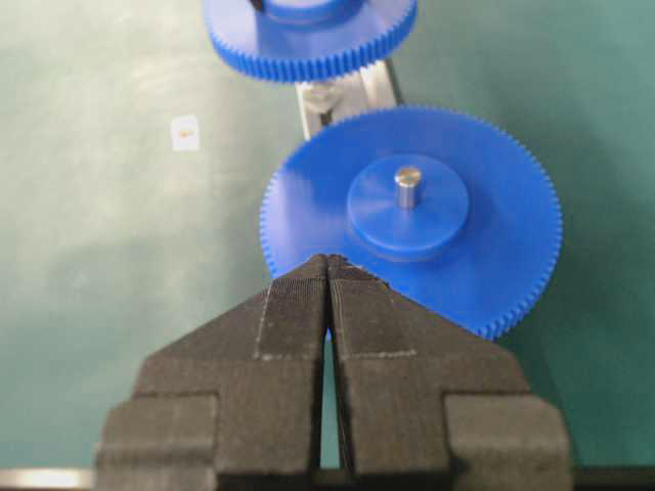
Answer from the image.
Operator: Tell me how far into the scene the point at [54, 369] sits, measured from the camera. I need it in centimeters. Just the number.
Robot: 36.6
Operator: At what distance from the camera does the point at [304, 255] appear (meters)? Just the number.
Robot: 0.331
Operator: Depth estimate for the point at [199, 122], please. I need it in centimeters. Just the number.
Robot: 45.8
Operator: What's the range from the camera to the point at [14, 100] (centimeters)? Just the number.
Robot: 48.8
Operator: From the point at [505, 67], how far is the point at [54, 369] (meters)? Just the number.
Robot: 0.347
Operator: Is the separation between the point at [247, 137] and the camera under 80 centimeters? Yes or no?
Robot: Yes.
